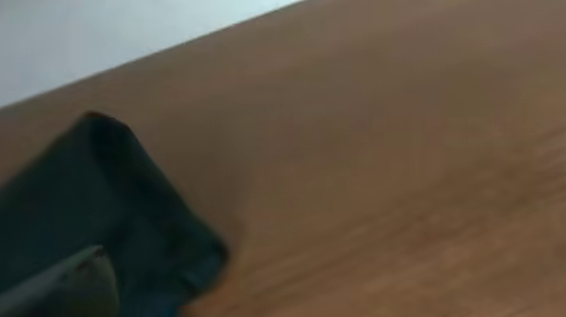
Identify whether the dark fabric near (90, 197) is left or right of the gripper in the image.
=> Left.
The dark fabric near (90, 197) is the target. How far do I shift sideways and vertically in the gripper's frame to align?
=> Left by 7.1 in; down by 5.2 in.
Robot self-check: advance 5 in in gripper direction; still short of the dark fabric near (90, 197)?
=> Yes.
